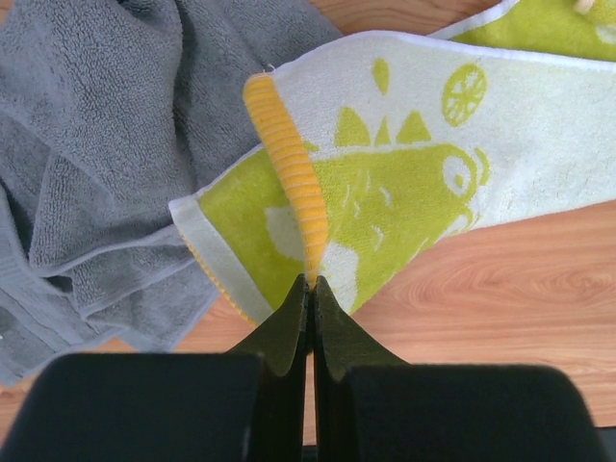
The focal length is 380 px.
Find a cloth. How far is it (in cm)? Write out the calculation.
Position in the image: (435, 139)
Edges: (349, 37), (436, 240)
Apparent size = √((436 − 349)² + (240 − 37)²) = 221 px
Actual size ≈ 11.4 cm
Depth = focal length × actual size / apparent size = 380 × 11.4 / 221 = 19.6 cm
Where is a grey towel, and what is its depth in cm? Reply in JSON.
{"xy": [122, 113], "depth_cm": 17.3}
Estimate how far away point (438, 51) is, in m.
0.20
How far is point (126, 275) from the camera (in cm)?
25.0
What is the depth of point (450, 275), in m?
0.29
